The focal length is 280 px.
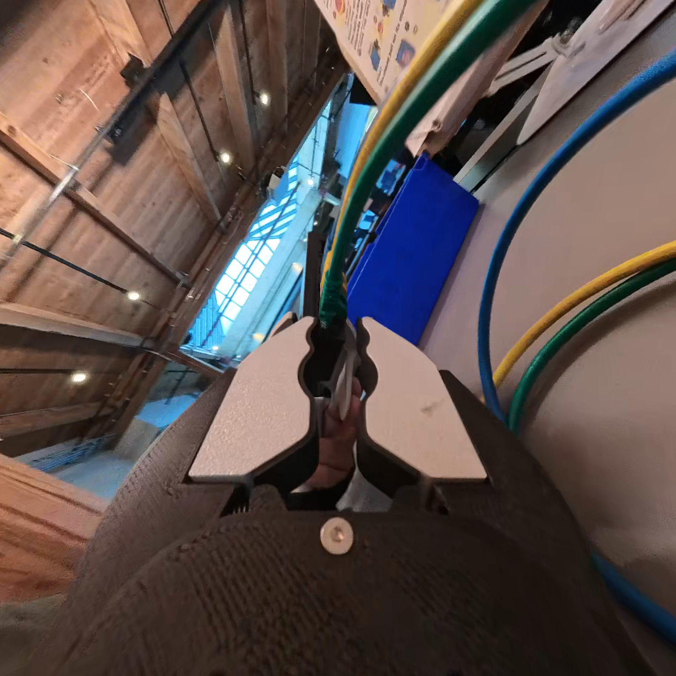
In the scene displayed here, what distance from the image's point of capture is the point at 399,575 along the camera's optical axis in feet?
0.15

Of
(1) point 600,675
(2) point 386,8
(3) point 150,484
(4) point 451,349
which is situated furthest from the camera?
(2) point 386,8

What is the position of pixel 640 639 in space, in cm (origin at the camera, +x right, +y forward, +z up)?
(8.5, 7.9, -8.5)

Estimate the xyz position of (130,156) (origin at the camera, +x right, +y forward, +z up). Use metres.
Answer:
(-2.280, 3.110, 1.990)

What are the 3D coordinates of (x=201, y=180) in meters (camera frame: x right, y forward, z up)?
(-1.910, 3.959, 2.195)

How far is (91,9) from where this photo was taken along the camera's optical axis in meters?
2.18

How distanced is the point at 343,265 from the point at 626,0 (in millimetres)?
389

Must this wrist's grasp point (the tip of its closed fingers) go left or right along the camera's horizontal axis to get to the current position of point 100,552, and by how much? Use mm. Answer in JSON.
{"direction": "left", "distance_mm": 43}

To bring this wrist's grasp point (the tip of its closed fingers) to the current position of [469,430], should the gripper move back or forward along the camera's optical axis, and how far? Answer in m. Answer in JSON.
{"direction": "back", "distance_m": 0.071}

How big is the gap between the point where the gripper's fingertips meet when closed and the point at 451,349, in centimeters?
15.7

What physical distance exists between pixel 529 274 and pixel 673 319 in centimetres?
10.6

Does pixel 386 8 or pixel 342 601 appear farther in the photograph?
pixel 386 8

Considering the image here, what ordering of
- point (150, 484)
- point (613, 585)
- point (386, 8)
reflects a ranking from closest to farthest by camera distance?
point (150, 484) → point (613, 585) → point (386, 8)

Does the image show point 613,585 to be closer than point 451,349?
Yes

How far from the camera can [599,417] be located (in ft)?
0.39

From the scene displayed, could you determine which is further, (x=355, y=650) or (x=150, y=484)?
(x=150, y=484)

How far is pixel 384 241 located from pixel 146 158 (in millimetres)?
4269

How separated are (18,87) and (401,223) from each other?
10.880 feet

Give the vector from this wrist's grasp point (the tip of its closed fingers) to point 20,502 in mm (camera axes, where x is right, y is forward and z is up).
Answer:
(-737, 514, -390)

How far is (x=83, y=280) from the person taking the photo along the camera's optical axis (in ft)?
10.94

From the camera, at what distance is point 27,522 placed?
633mm

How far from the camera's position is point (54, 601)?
0.849ft

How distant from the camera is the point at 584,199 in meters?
0.19

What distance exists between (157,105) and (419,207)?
12.960 ft

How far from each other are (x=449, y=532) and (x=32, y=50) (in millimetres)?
3559

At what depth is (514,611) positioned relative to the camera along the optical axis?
4.2 centimetres

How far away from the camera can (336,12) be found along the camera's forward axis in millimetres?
354
